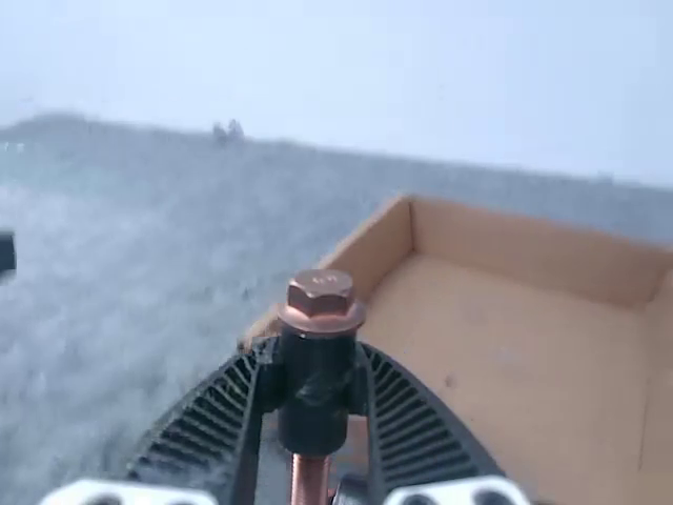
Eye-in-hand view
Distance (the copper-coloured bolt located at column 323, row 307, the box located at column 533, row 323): 173 mm
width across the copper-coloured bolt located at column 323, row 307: 17 mm
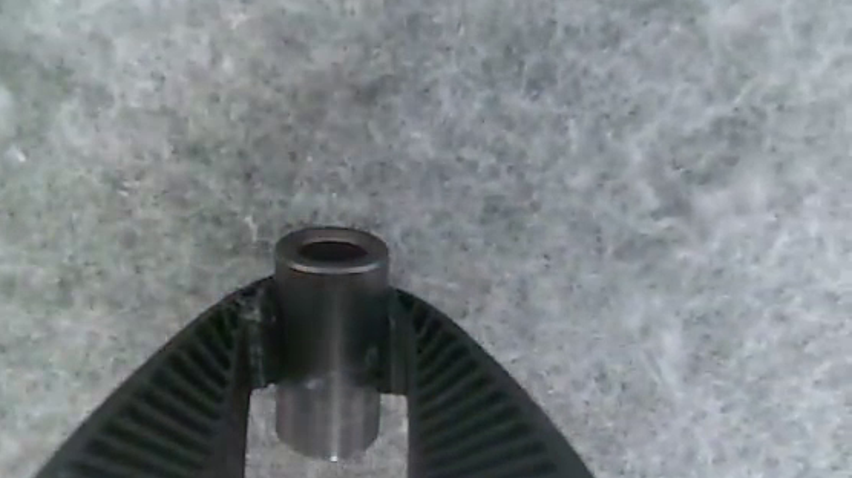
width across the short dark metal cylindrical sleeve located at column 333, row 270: 17 mm
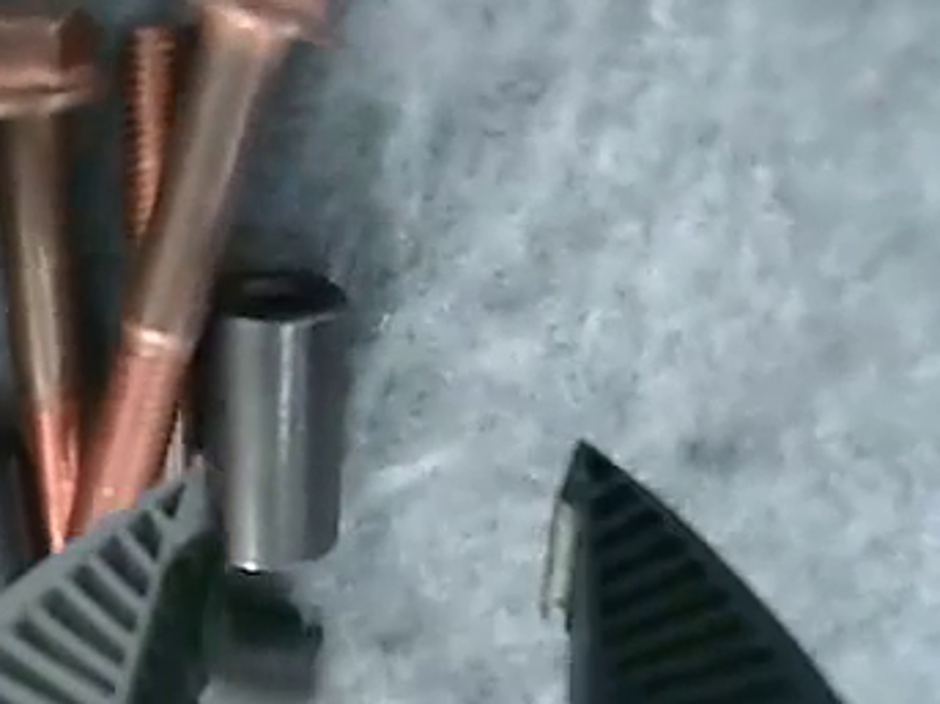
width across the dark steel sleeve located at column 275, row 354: 17 mm
